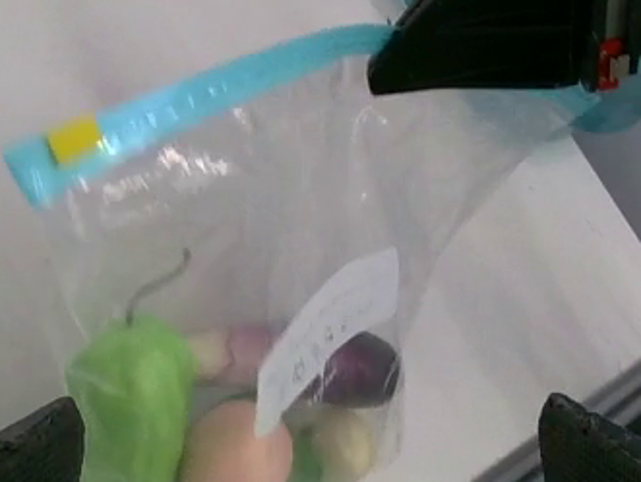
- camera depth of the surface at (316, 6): 68.6cm
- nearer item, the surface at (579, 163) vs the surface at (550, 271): the surface at (550, 271)
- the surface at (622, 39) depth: 27.6cm
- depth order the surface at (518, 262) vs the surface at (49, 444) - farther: the surface at (518, 262)
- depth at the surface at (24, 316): 39.9cm
